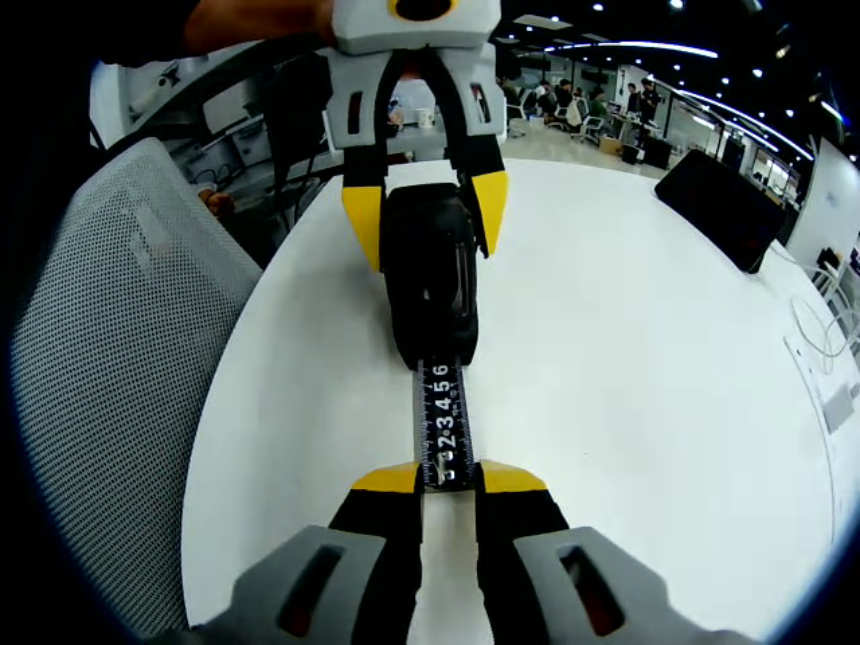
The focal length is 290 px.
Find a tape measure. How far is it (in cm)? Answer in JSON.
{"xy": [444, 417], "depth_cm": 13.1}
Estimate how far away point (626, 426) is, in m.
0.128
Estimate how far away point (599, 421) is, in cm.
13.3
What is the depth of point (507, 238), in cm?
24.8
